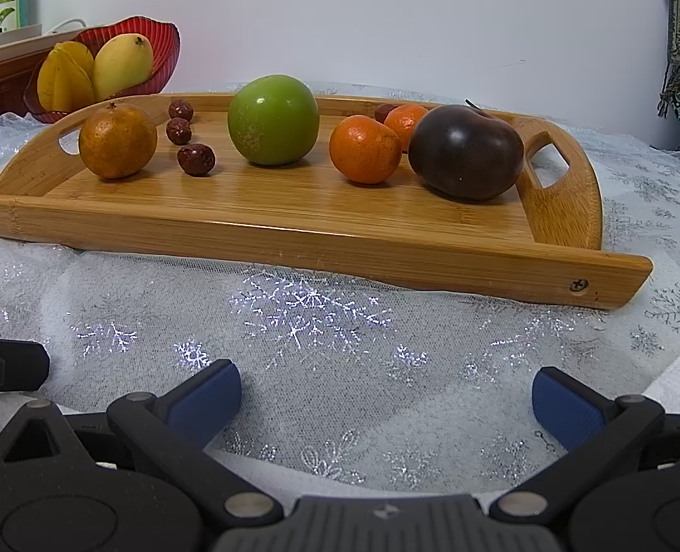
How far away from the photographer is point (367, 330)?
0.560 feet

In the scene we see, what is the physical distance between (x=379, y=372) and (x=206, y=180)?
17.2 centimetres

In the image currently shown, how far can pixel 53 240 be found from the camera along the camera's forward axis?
218 mm

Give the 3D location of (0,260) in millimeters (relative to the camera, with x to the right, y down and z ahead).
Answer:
(-191, -7, 212)

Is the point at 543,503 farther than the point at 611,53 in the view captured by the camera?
No

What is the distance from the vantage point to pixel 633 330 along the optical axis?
16.9 centimetres

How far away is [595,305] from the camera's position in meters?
0.18

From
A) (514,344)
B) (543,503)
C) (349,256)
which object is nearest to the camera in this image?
(543,503)

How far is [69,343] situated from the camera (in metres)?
0.17

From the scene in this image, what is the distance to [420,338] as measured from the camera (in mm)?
167

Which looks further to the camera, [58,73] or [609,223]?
[58,73]

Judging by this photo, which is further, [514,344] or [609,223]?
[609,223]

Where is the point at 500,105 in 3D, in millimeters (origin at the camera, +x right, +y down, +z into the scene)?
(237, -257, 640)

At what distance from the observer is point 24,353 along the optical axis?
0.466 ft

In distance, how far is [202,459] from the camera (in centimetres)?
6.9

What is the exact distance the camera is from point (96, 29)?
0.55 metres

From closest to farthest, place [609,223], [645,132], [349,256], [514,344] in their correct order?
1. [514,344]
2. [349,256]
3. [609,223]
4. [645,132]

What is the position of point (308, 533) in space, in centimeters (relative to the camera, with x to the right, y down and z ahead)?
(-0.5, 3.2, 5.3)

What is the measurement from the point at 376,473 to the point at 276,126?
0.20 metres

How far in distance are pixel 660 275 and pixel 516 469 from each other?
14.9cm

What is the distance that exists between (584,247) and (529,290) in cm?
3.2

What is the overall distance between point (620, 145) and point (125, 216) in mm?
491

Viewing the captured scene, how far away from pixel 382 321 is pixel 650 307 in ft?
0.41
